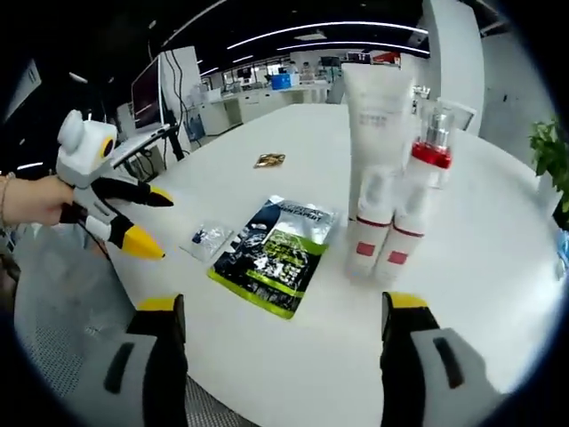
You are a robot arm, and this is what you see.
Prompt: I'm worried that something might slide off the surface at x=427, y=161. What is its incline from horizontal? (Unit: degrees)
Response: 65

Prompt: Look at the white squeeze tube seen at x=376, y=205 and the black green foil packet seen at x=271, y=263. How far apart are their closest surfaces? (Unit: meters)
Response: 0.033

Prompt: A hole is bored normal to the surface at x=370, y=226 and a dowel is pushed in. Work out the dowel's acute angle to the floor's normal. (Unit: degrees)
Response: 87

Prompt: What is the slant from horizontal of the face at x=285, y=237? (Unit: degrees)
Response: 1

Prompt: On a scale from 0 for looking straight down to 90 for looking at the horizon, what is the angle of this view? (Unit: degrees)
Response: 49

